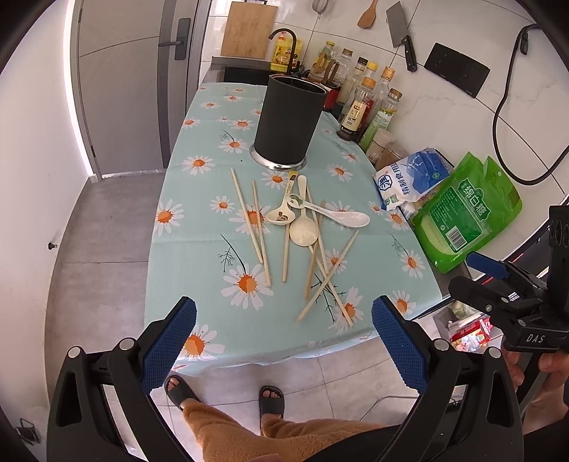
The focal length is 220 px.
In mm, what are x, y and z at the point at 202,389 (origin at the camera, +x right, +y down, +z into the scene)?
(-398, 726, 813)

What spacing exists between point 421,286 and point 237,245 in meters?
0.32

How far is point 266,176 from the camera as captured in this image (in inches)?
15.24

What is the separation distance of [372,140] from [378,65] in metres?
0.25

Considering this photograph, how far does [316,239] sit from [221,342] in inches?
7.46

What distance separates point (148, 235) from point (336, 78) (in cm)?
131.4

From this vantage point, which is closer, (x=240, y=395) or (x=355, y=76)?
(x=355, y=76)

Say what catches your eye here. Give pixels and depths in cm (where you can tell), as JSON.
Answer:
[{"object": "chopsticks", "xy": [325, 261], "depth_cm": 29.0}, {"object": "spoons", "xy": [302, 227], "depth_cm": 31.6}, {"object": "bottle", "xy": [356, 113], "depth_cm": 50.7}, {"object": "cleaver", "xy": [399, 28]}]

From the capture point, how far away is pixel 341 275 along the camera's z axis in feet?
0.99

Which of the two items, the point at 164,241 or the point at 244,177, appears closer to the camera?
the point at 164,241

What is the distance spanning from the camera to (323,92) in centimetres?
33.4

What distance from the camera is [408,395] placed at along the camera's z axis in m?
1.00

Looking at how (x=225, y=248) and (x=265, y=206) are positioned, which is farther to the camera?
(x=265, y=206)

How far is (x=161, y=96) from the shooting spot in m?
1.00

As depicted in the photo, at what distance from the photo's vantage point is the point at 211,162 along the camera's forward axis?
37.4 centimetres

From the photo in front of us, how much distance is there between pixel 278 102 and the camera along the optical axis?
311mm

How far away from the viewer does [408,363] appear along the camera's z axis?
0.222 ft

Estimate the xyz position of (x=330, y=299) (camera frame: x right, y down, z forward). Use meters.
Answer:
(0.058, 0.080, 0.276)
